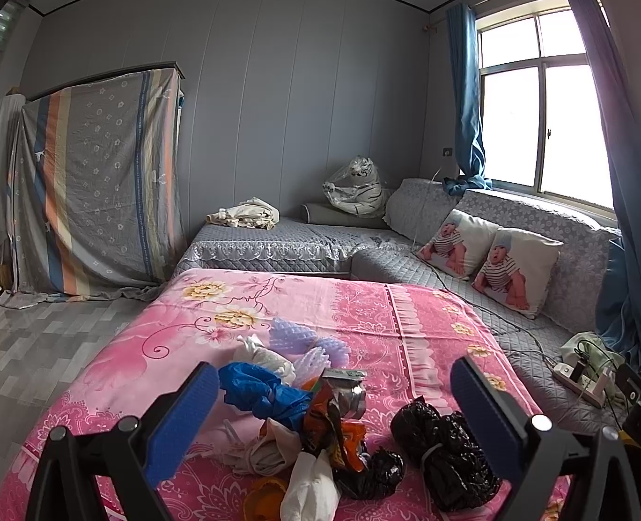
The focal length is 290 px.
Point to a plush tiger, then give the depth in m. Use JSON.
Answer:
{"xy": [357, 189], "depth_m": 2.392}

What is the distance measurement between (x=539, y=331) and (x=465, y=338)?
2.175 ft

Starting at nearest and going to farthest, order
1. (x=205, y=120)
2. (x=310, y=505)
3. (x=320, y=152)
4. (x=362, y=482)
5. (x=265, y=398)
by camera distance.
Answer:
(x=310, y=505) < (x=362, y=482) < (x=265, y=398) < (x=205, y=120) < (x=320, y=152)

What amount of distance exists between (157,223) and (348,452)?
78.40 inches

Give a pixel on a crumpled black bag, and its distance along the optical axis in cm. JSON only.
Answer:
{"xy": [446, 451], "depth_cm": 22.5}

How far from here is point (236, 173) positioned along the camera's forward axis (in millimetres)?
2319

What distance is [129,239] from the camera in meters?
1.728

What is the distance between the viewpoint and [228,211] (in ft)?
6.319

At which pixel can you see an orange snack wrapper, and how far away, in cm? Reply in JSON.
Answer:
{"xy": [334, 432], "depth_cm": 22.0}

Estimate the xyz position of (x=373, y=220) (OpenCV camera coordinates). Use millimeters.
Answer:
(454, -345, 2427)

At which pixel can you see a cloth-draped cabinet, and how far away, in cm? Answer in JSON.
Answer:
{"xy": [99, 184], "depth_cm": 155.2}

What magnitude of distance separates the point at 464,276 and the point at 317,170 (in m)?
1.629

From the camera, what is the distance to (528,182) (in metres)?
1.617

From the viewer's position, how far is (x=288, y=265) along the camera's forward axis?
5.289ft

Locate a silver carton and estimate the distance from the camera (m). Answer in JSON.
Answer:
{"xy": [345, 392], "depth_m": 0.284}

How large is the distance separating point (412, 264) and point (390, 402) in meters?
1.191

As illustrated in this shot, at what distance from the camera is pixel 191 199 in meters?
2.273

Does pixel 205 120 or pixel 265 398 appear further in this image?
pixel 205 120

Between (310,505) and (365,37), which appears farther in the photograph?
(365,37)

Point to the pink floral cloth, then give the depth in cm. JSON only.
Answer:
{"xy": [418, 320], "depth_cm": 56.6}

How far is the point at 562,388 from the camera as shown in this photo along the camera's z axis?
0.498 m

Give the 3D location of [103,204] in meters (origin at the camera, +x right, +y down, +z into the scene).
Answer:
(-1.549, -0.430, 1.599)

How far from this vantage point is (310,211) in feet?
7.559
